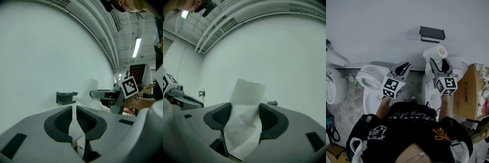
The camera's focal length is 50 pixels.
Say which is nearer to the lens: the holder at 66,97 or pixel 80,43.
=> holder at 66,97
Which sits in front relative to the camera, pixel 65,67 or pixel 71,102?
=> pixel 71,102
depth of pixel 74,120
Measure in centimeters. Number only.
=> 46.8
For this image, determine the depth of pixel 57,69. Measure in centimeters. Number only.
=> 36.4
I want to know how far pixel 99,50 is from the camera. Measure in centimeters. Number only.
=> 133.7
How far is pixel 77,51 from where the picture was taken? Measure in centimeters. Number only.
=> 58.0
what is distance between pixel 80,43 and the holder at 66,97
Measure in centimeters. Number only.
=> 78.6
How far apart are pixel 65,67 and pixel 99,50 in real space, point to point? Measure in centimeters. Number only.
=> 140.9
